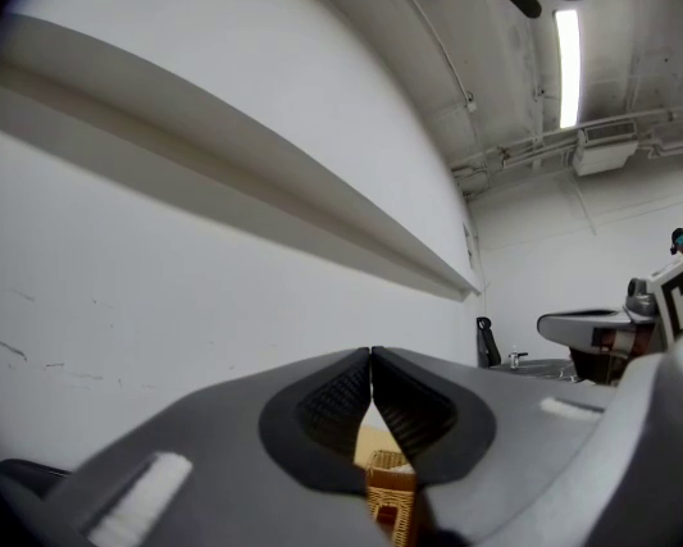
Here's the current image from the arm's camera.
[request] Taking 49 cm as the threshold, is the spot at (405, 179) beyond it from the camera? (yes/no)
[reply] Yes
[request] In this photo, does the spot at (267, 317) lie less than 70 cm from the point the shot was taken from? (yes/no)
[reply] Yes
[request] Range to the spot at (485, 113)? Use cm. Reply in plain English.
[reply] The depth of the spot at (485, 113) is 135.6 cm.
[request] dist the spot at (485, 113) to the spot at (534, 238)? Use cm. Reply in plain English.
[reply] As the crow flies, the spot at (485, 113) to the spot at (534, 238) is 178.8 cm.
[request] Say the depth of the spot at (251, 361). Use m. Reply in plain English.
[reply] The distance from the camera to the spot at (251, 361) is 0.399 m.
